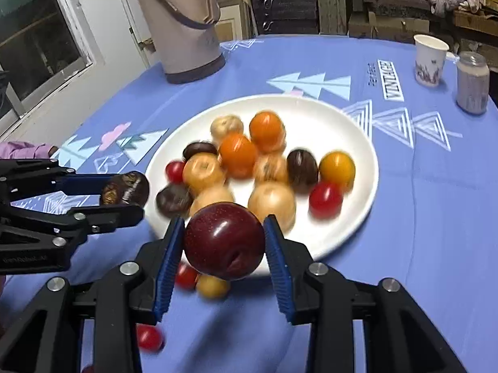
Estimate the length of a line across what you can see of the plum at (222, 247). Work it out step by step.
Actual size ≈ 3.6 cm
Endpoints: (215, 277), (235, 203)
Size in pixels = √((235 − 215)² + (277 − 203)²) = 77 px
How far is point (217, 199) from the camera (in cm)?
21.4
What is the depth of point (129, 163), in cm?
37.9
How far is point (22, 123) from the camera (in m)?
1.00
